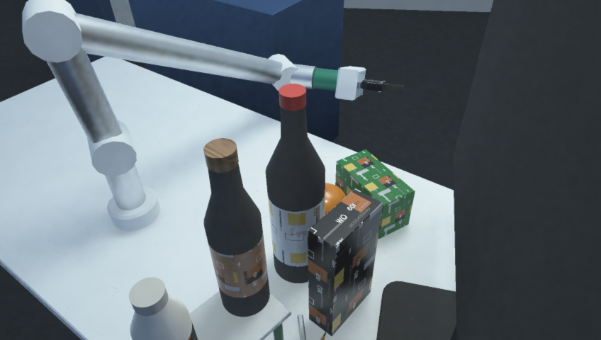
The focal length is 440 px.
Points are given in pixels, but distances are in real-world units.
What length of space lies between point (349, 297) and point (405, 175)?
33.1cm

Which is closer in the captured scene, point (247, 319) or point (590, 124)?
point (590, 124)

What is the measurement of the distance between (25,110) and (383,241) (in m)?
0.89

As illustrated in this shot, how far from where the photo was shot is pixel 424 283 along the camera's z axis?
0.64 m

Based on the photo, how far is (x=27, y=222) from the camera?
2.469 feet

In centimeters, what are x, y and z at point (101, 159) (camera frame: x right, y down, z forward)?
(-28.7, -1.6, 63.3)

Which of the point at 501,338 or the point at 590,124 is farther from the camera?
the point at 501,338

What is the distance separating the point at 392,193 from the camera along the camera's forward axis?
67.7cm

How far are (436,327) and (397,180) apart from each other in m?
0.23

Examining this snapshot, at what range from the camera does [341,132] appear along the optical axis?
7.092 ft

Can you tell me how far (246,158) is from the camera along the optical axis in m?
0.88

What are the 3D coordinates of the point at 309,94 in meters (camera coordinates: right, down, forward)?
(0.036, -0.304, 1.765)

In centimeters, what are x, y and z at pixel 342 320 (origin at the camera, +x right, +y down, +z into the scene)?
(5.6, 20.1, 58.7)

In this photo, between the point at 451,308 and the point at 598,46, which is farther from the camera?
the point at 451,308

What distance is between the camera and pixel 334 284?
19.91 inches

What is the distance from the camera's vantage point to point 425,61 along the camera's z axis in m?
2.72

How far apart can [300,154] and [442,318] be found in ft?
0.97

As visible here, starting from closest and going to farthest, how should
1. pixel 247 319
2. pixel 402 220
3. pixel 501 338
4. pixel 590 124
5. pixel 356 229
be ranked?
1. pixel 590 124
2. pixel 501 338
3. pixel 356 229
4. pixel 247 319
5. pixel 402 220

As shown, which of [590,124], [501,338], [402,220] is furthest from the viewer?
[402,220]

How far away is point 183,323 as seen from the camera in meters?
0.39

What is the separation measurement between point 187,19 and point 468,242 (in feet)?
4.81

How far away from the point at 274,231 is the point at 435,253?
0.26 metres

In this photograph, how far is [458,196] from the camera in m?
0.59
